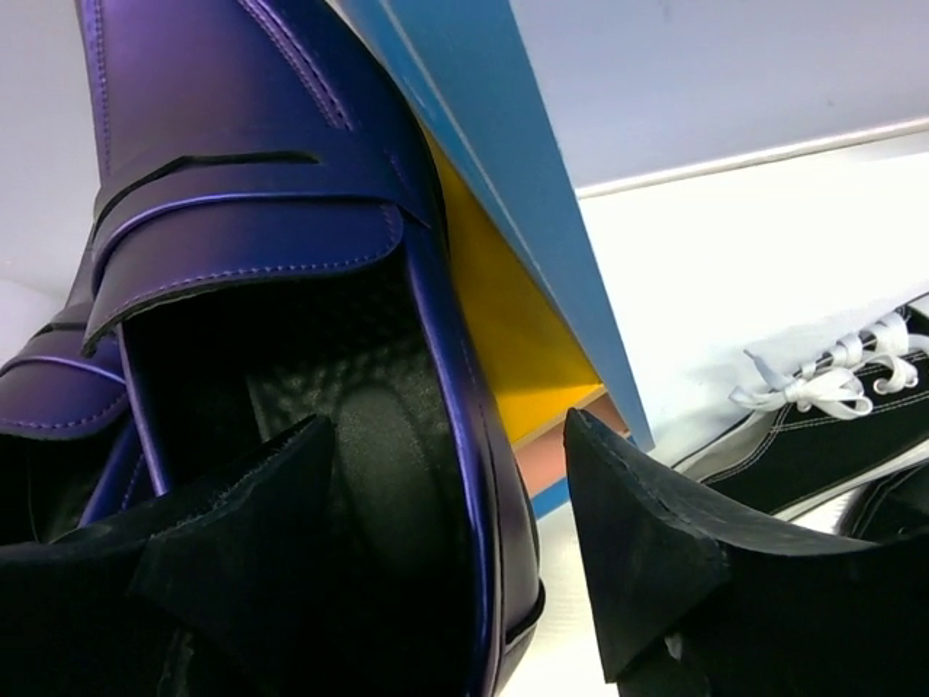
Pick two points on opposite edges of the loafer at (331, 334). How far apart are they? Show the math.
Physical size ≈ 8.4 cm
Endpoints: (129, 391), (456, 299)
Size in the image = √((456 − 129)² + (391 − 299)²) = 340 px
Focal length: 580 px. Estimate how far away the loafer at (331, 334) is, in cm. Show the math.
Distance = focal length × physical size ÷ size in the image = 580 × 8.4 ÷ 340 = 14.3 cm
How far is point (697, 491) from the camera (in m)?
0.092
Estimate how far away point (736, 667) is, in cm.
6.1
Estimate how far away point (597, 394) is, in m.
0.211
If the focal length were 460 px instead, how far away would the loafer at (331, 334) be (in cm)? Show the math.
Distance = focal length × physical size ÷ size in the image = 460 × 8.4 ÷ 340 = 11.4 cm
